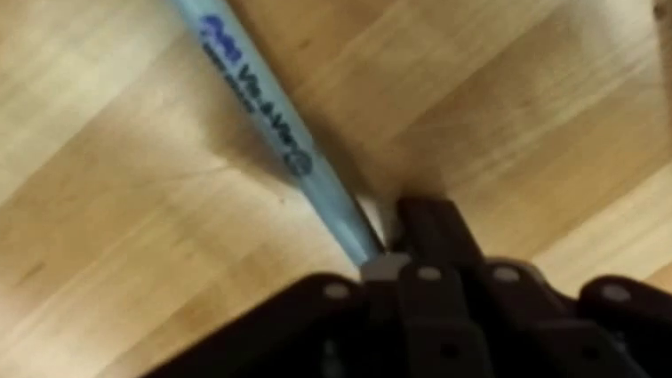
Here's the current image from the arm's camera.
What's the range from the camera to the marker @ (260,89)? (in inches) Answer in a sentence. Seen from the camera, the marker @ (260,89) lies at a depth of 5.7 in.
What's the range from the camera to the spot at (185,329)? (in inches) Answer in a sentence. Seen from the camera, the spot at (185,329) lies at a depth of 7.2 in.
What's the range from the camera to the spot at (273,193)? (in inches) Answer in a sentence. Seen from the camera, the spot at (273,193) lies at a depth of 6.6 in.
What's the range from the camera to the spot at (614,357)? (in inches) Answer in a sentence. Seen from the camera, the spot at (614,357) lies at a depth of 3.8 in.
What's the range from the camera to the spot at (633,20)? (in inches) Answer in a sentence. Seen from the camera, the spot at (633,20) lies at a depth of 6.1 in.
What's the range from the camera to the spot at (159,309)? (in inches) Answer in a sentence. Seen from the camera, the spot at (159,309) lies at a depth of 7.1 in.
